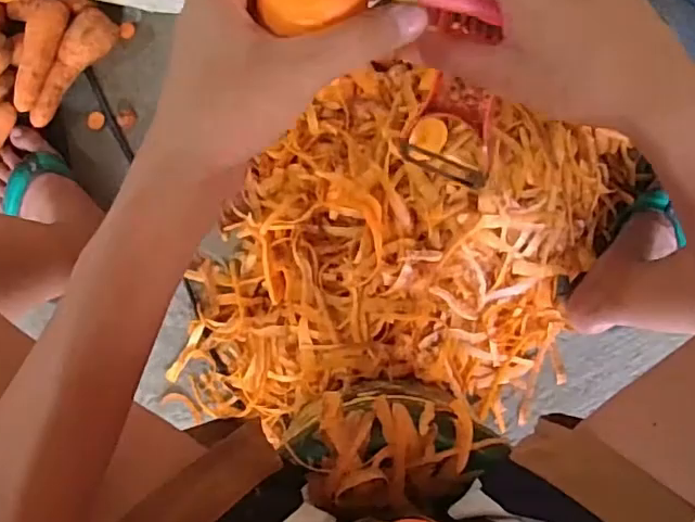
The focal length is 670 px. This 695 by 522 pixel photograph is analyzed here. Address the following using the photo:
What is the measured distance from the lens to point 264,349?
761mm

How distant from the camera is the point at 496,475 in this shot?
1.504 ft

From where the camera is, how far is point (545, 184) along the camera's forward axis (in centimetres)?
68.8

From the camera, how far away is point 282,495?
0.442m

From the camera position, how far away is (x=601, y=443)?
0.397 m

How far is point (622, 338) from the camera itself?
2.620 ft
